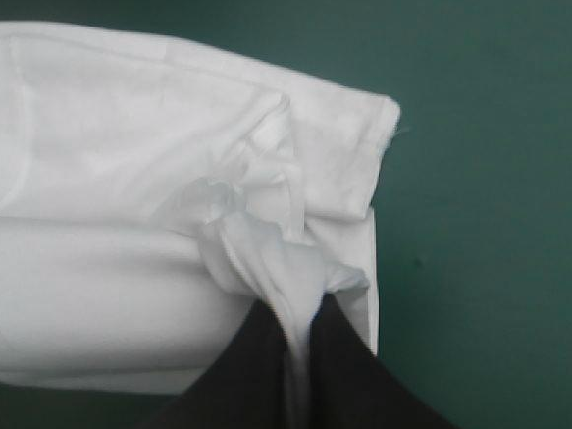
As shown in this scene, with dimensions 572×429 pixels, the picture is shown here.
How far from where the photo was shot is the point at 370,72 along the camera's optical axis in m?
0.233

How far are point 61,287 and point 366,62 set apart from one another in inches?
6.51

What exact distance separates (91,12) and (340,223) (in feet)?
0.559

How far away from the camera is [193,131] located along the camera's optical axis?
0.718 feet

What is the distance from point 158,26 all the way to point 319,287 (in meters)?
0.189

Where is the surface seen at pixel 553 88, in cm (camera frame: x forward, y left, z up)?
(22.2, -12.3, 5.8)

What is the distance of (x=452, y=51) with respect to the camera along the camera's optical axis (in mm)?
228

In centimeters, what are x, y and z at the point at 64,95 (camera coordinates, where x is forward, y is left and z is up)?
(22.0, 10.0, 5.4)

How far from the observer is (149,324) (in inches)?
6.14

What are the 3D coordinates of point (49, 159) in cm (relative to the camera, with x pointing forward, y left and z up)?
(21.6, 10.5, 2.4)

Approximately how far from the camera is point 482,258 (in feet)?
0.735

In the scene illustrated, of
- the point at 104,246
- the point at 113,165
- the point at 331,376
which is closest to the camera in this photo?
the point at 331,376

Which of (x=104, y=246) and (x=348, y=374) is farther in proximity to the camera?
(x=104, y=246)

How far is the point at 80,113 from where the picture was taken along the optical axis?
21.9cm

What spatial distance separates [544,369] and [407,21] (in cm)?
17.2

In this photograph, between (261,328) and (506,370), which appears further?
(506,370)

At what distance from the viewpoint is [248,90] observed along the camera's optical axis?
224mm

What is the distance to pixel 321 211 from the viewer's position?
8.63 inches

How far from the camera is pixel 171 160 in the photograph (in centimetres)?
21.6

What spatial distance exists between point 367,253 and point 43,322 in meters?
0.131

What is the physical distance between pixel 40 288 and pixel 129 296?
2.9 cm

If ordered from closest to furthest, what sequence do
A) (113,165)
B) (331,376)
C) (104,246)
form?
(331,376), (104,246), (113,165)
